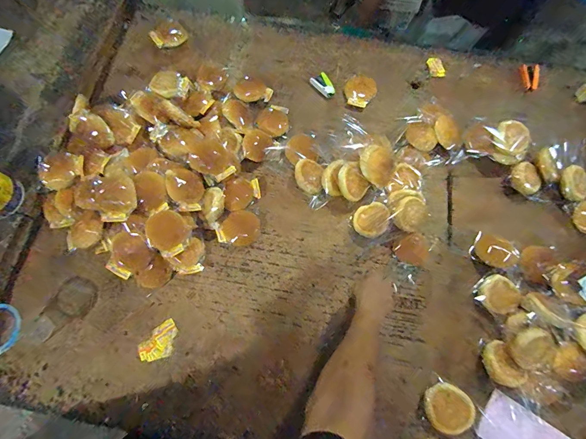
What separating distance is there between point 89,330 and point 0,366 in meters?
0.184

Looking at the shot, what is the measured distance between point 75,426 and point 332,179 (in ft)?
2.621

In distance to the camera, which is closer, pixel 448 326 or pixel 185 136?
pixel 448 326

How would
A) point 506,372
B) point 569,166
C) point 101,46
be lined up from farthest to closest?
point 101,46, point 569,166, point 506,372

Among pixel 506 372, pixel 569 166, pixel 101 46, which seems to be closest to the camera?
pixel 506 372

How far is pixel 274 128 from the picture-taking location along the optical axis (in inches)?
36.36

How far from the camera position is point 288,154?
914 millimetres

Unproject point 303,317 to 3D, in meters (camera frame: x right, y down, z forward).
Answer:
(0.024, 0.234, 0.774)

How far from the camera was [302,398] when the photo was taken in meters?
0.711

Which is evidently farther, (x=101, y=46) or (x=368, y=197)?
(x=101, y=46)

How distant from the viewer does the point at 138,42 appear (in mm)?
1015

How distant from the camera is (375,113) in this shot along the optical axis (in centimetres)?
99.7

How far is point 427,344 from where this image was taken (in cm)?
74.8

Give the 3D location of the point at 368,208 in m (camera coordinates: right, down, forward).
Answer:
(0.190, -0.026, 0.817)

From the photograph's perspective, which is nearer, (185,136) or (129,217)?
(129,217)

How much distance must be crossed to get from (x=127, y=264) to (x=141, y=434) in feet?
1.200

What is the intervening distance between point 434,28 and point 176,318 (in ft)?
4.354

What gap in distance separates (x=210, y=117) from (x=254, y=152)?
6.02 inches

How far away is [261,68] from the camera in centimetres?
100.3

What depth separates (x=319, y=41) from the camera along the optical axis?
3.465 feet

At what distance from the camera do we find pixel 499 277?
0.770 m

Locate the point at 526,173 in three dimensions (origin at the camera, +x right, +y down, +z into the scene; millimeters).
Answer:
(622, -123, 866)

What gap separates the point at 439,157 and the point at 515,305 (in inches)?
16.33
